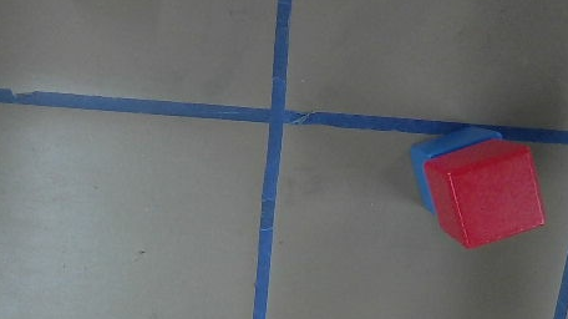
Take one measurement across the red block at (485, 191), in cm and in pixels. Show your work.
Actual size ~ 6.0 cm
Edge pixels: (472, 146), (500, 238)
Apparent size = sqrt((500 - 472)**2 + (238 - 146)**2) = 96 px
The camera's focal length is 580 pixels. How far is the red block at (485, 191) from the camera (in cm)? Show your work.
Depth = focal length * actual size / apparent size = 580 * 6.0 / 96 = 36.2 cm
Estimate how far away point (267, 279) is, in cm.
45.0
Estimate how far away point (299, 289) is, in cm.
45.3
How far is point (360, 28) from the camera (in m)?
0.405
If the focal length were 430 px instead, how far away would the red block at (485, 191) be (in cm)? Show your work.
Depth = focal length * actual size / apparent size = 430 * 6.0 / 96 = 26.9 cm
